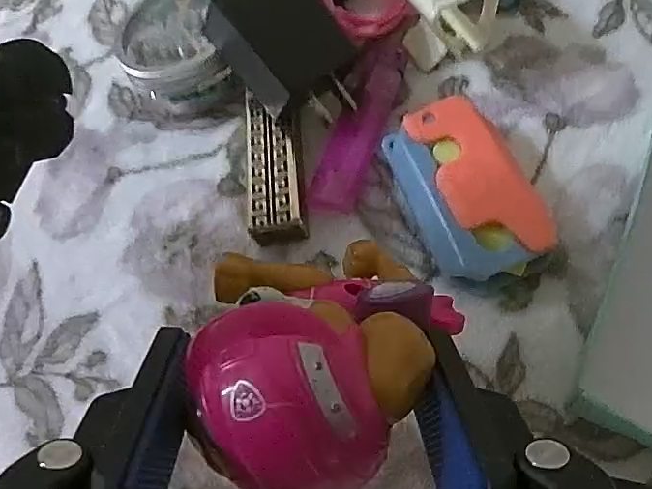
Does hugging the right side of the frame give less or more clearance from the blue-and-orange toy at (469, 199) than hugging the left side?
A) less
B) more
A
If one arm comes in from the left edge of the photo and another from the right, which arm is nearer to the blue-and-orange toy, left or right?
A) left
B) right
B
